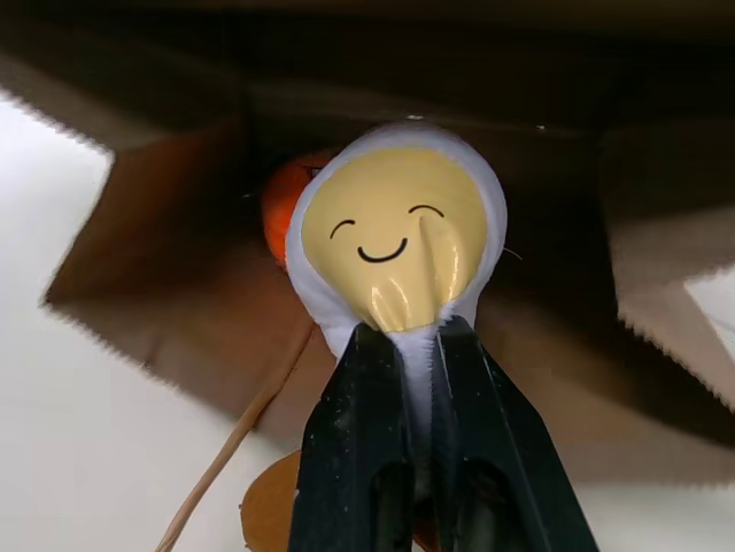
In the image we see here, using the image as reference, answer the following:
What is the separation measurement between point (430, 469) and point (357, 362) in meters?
0.02

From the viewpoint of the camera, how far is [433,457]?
70 millimetres

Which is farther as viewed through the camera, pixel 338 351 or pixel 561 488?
pixel 338 351

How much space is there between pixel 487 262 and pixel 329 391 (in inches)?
1.82

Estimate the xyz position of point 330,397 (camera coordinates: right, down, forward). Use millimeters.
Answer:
(-5, 19, 69)

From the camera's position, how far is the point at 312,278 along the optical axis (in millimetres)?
98

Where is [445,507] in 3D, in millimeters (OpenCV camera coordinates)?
(12, 33, 65)

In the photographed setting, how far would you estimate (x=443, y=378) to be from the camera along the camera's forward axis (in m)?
0.07

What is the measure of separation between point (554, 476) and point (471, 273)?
4.2 centimetres

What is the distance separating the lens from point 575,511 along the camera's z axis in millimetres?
56

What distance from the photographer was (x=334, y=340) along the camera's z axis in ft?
0.31

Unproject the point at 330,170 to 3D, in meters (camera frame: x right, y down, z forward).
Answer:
(-0.008, -0.026, 0.111)

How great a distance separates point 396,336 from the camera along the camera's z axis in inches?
3.12

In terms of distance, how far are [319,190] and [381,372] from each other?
0.174 ft

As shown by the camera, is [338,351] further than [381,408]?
Yes

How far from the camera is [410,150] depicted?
0.10m

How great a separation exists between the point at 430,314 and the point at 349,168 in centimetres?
4.4

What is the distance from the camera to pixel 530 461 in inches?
2.37

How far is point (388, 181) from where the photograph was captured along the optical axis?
0.323ft
